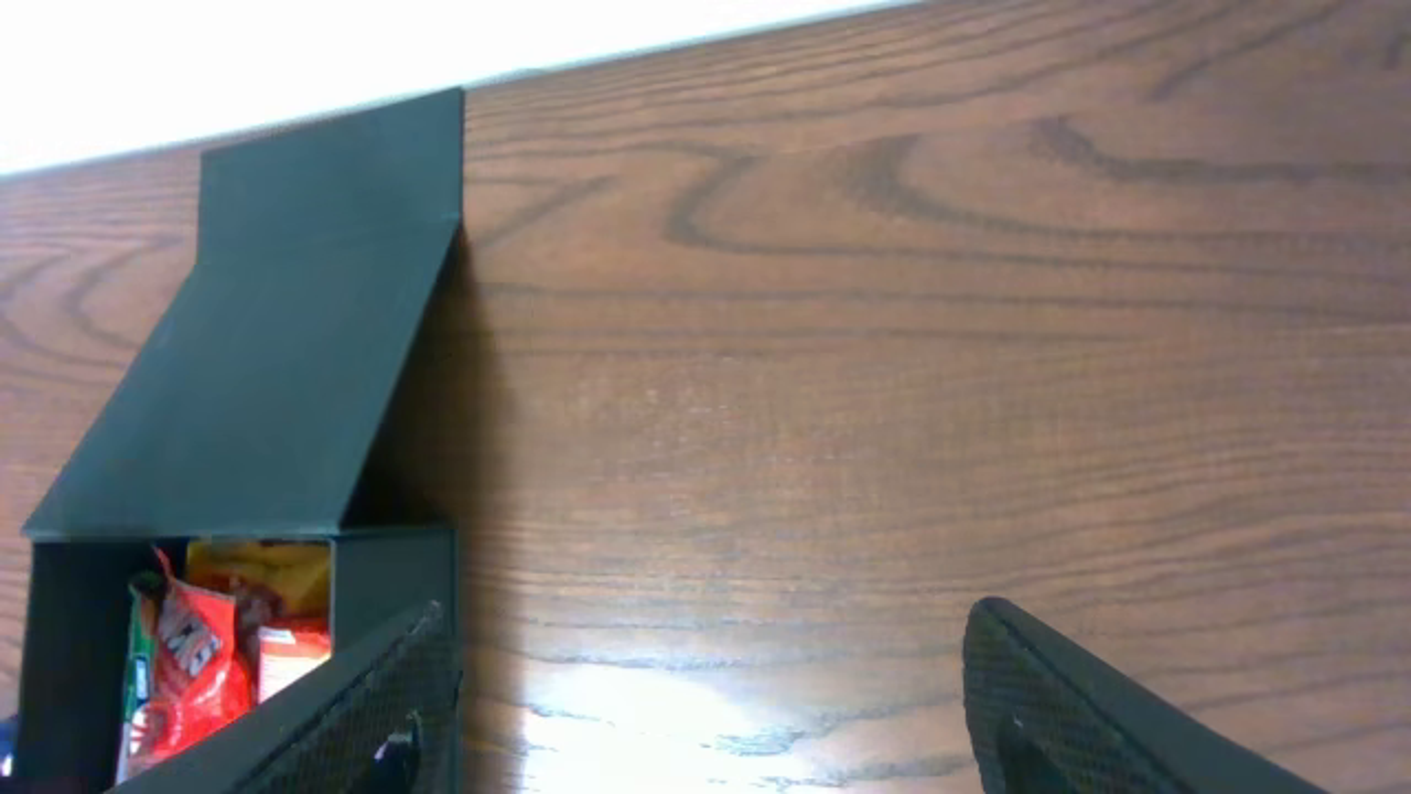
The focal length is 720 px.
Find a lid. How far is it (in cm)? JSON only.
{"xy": [223, 448], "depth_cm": 34.4}
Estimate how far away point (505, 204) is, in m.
0.384
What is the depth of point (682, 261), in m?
0.348
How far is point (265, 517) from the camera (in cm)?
30.9
